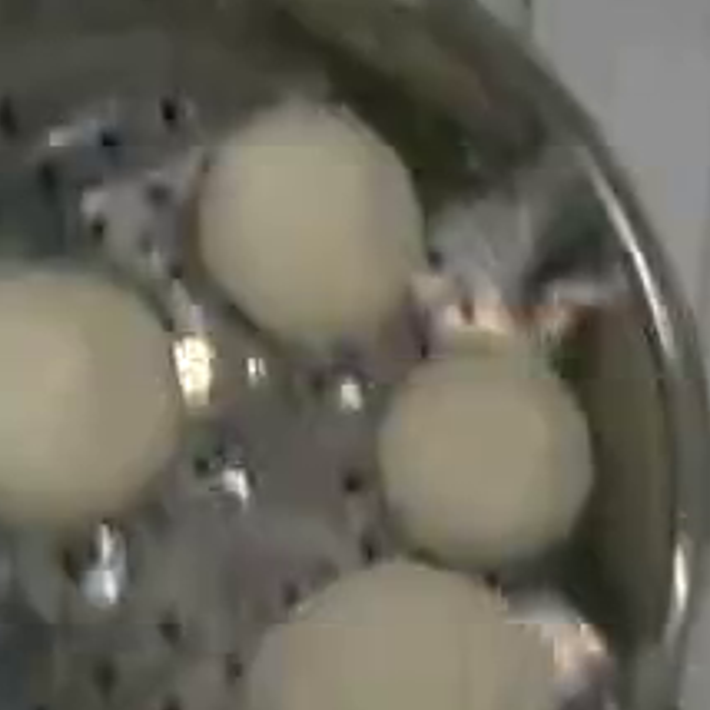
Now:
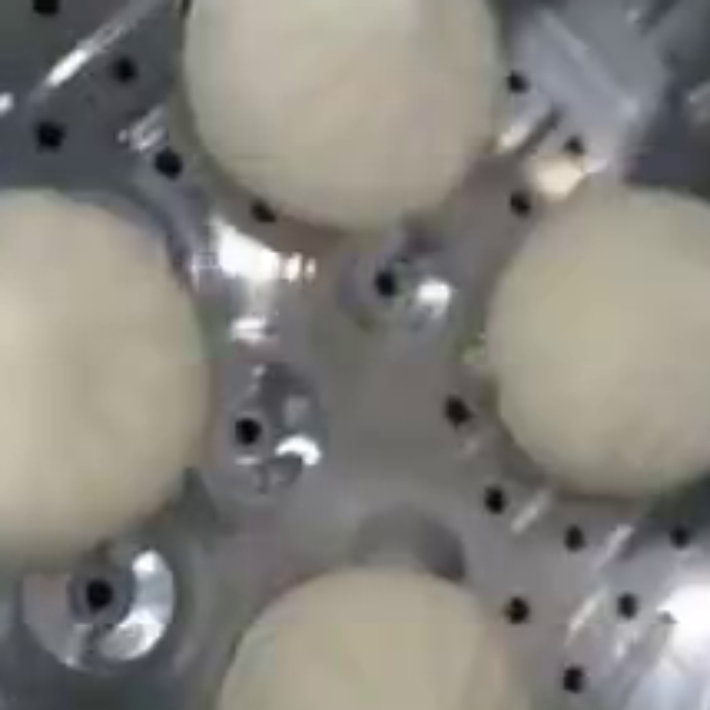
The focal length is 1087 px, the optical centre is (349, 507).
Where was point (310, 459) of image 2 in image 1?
[242, 496]
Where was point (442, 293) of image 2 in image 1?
[357, 397]
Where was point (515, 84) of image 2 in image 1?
[433, 258]
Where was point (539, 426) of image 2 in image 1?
[412, 499]
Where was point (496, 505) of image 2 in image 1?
[369, 554]
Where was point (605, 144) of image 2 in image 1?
[487, 309]
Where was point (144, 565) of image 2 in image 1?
[107, 545]
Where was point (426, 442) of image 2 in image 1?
[327, 502]
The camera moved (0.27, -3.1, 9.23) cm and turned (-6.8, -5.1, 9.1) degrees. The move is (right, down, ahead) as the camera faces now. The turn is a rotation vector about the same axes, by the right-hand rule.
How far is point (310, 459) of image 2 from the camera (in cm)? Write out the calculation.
Match in image 1: (242, 496)
Lens distortion: small
Corrected for the turn = (242, 496) rotated by (6.8, 5.1, -9.1) degrees = (328, 377)
Disparity in y = 377 − 459 = -82 px
Pixels from centre = 377 − 507 = -130 px
Depth = (focal length × move down − pixels from centre × move ahead) ÷ disparity = (1087 × (-3.1) − (-130) × 9.23) ÷ (-82) = (-3369.7 − (-1199.9)) ÷ (-82) = -2169.8 ÷ (-82) = 26.5 cm
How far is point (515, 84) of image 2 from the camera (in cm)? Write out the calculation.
Match in image 1: (433, 258)
Lens distortion: small
Corrected for the turn = (433, 258) rotated by (6.8, 5.1, -9.1) degrees = (483, 96)
Disparity in x = 483 − 515 = -32 px
Pixels from centre = 483 − 349 = 134 px
Depth = (focal length × move right − pixels from centre × move ahead) ÷ disparity = (1087 × 0.27 − 134 × 9.23) ÷ (-32) = (293.49 − 1236.82) ÷ (-32) = -943.33 ÷ (-32) = 29.5 cm
